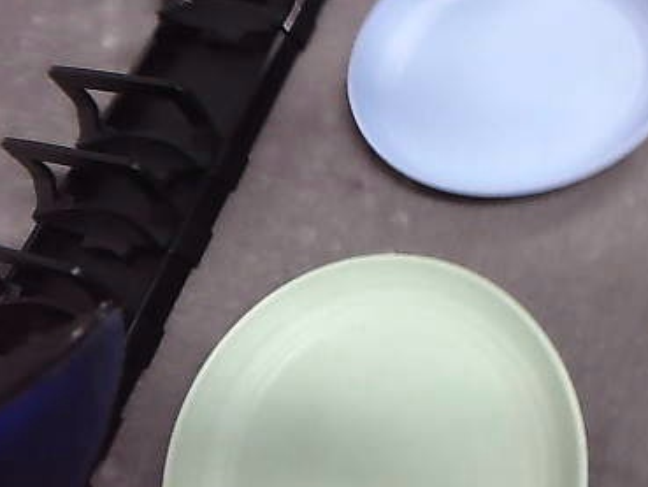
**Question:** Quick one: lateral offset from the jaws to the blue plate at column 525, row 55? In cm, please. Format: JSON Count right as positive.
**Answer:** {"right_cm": 8.1}

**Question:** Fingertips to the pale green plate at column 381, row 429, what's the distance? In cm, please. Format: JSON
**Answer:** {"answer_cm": 27.8}

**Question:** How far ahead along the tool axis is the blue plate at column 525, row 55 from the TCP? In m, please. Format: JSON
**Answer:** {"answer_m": 0.365}

